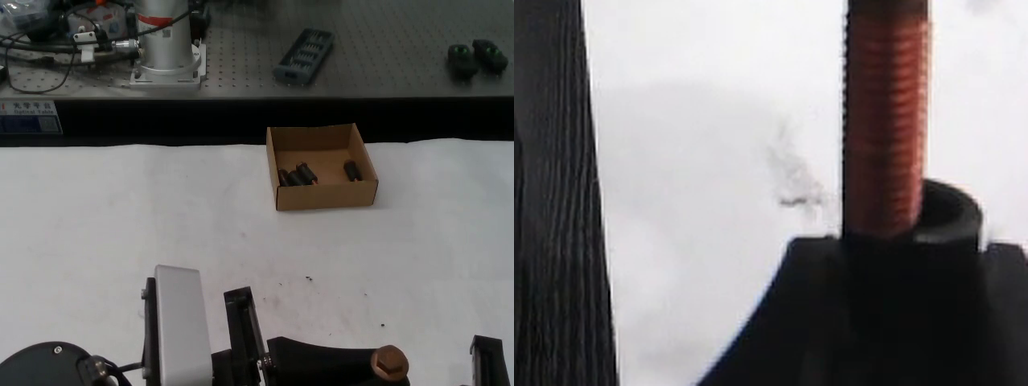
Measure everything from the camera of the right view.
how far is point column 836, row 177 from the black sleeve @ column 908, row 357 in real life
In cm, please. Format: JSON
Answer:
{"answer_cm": 34.6}
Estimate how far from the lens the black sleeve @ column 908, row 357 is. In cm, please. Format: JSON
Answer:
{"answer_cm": 11.0}
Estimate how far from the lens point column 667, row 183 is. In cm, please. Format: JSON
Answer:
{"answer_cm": 45.9}
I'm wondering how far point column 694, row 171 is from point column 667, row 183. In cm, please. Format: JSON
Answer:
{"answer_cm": 1.5}
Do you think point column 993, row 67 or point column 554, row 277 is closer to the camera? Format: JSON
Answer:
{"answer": "point column 554, row 277"}
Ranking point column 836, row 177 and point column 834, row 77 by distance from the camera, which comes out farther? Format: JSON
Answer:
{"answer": "point column 834, row 77"}
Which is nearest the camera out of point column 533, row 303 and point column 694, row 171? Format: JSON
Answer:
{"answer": "point column 533, row 303"}
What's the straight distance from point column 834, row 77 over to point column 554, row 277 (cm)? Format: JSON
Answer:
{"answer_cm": 21.0}
